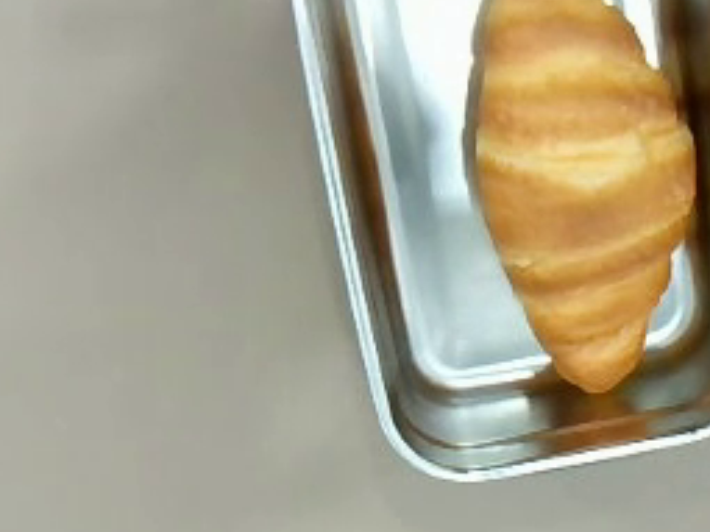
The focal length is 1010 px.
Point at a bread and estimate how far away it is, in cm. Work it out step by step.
Position in the image: (583, 140)
Opposite edges: (477, 179), (690, 158)
Span in the image = √((690 - 477)² + (179 - 158)²) = 214 px
Real span ≈ 6.6 cm
Distance = focal length × real span / span in the image = 1010 × 6.6 / 214 = 31.1 cm
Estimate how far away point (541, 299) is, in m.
0.325
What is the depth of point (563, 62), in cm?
29.2
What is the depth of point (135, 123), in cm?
32.7
